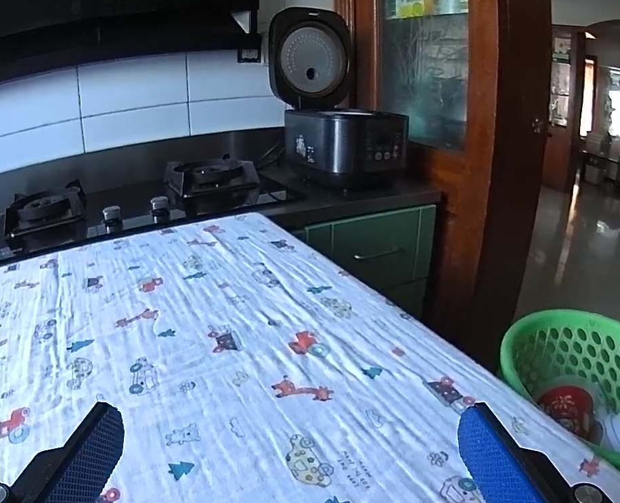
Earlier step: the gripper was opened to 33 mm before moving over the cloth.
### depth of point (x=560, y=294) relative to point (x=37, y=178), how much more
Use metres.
The gap is 1.10 m.

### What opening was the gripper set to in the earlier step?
33 mm

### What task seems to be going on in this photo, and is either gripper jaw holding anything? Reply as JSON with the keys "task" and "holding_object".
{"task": "unclear", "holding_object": false}

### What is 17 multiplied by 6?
102

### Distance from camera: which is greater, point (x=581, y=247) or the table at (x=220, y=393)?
I'd go with point (x=581, y=247).

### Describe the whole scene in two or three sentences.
A white cloth printed with small vehicles, animals and trees covers a surface in a kitchen, with two blue-padded gripper jaws at the bottom of the view. Behind it are a gas stove and a dark rice cooker with its lid up, next to a wooden cabinet with a glass panel. On the right, a green plastic basket sits in front of a shiny floor leading to another room.

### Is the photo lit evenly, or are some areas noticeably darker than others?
Unevenly, with some darker areas

